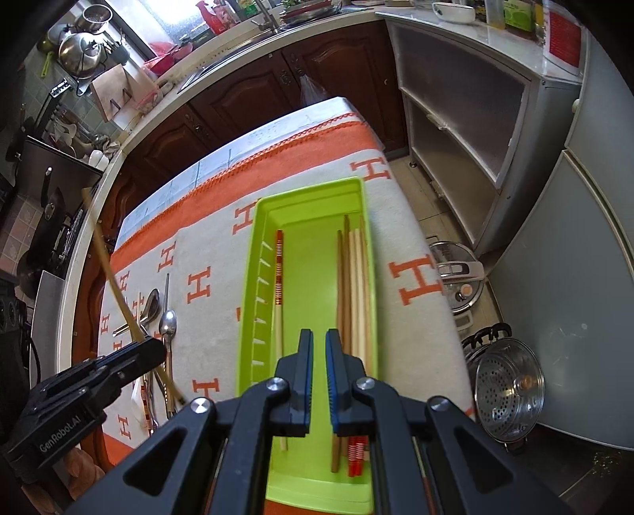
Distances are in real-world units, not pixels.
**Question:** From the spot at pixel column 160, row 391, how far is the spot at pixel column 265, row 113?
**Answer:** A string stretched from the spot at pixel column 160, row 391 to the spot at pixel column 265, row 113 would measure 89.8 cm.

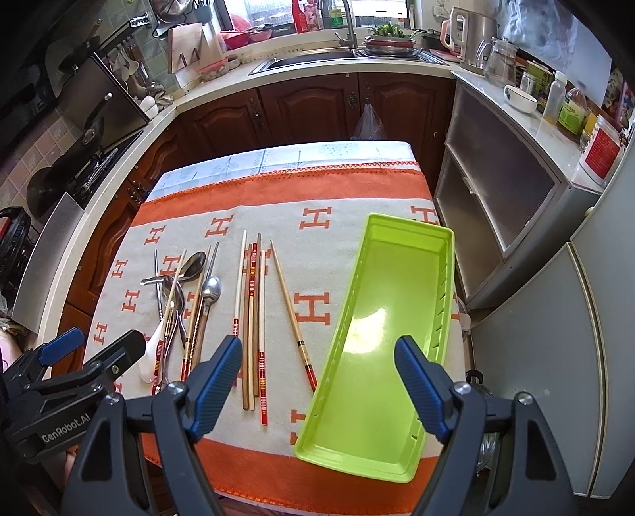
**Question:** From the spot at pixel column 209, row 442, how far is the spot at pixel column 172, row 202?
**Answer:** A string stretched from the spot at pixel column 209, row 442 to the spot at pixel column 172, row 202 would measure 48.9 cm.

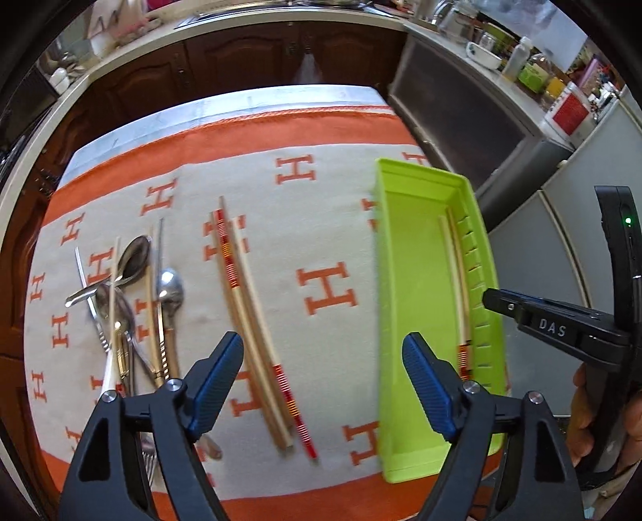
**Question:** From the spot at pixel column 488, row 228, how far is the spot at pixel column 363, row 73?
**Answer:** A string stretched from the spot at pixel column 488, row 228 to the spot at pixel column 363, row 73 would measure 71.0 cm.

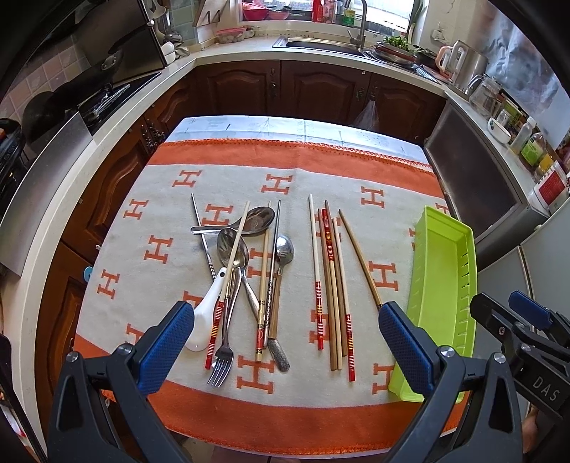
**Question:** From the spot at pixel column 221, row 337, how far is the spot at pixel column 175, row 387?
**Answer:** A string stretched from the spot at pixel column 221, row 337 to the spot at pixel column 175, row 387 would measure 9.9 cm.

